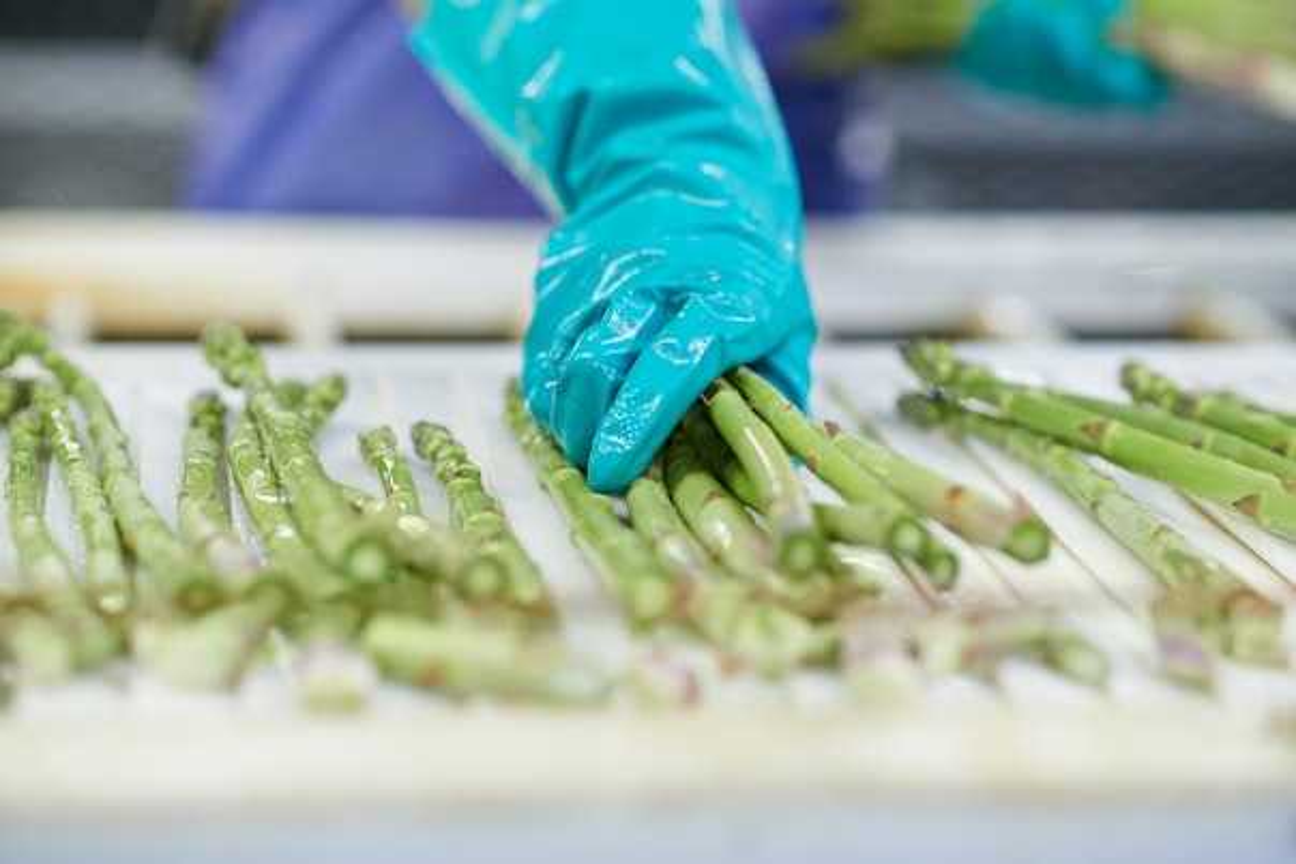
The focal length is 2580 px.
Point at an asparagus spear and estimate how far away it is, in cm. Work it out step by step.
Position in the image: (1146, 541)
Endpoints: (910, 395), (1275, 661)
Apparent size = sqrt((1275 - 910)^2 + (661 - 395)^2) = 452 px
Real size: about 14.0 cm
Depth = focal length * real size / apparent size = 2580 * 14.0 / 452 = 79.9 cm
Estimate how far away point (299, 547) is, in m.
0.769
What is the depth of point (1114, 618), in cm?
78.3
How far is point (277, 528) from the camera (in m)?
0.781
